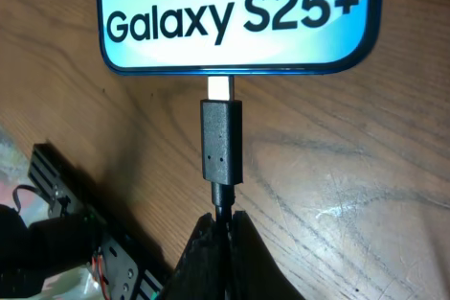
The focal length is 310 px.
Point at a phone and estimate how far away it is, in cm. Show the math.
Pixel: (204, 13)
Opposite edges: (99, 14), (379, 14)
Apparent span = 379 - 99 = 280 px
Real span ≈ 6.5 cm
Depth = focal length × real span / apparent span = 310 × 6.5 / 280 = 7.2 cm
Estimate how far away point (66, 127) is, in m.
0.46
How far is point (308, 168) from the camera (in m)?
0.23
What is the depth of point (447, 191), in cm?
18.3
